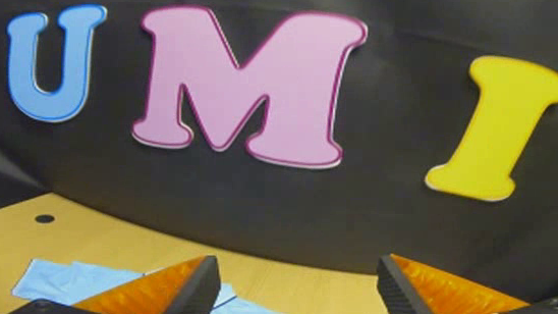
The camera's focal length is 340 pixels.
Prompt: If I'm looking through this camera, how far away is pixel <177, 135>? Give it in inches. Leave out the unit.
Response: 22.6

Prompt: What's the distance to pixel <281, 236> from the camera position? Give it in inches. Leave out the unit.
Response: 25.0

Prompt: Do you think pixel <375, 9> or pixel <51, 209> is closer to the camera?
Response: pixel <375, 9>

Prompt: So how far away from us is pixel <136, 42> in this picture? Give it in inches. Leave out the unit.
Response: 20.3

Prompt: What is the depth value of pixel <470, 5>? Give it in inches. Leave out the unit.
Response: 15.4

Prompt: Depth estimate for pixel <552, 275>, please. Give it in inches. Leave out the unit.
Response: 21.6

